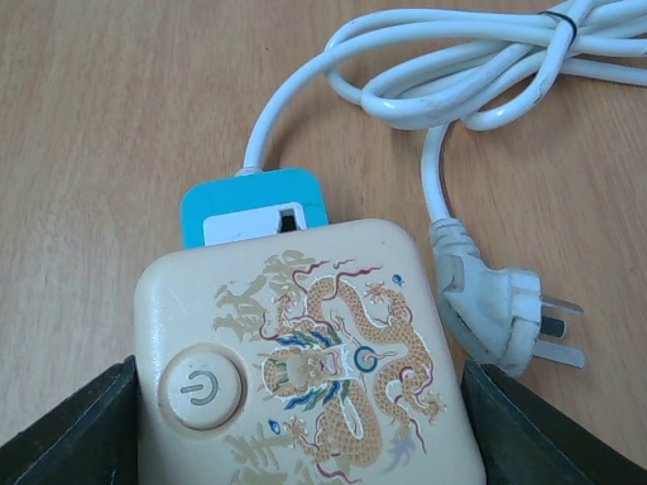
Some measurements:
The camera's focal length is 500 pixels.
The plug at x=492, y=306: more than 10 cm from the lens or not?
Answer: Yes.
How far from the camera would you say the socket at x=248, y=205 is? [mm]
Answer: Depth: 167 mm.
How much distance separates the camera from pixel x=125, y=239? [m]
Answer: Estimated at 0.196 m.
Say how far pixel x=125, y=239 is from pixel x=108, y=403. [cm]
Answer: Somewhere around 13.1 cm.
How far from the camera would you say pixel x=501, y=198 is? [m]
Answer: 0.205 m.
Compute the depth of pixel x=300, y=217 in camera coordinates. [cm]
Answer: It's roughly 16.1 cm from the lens.
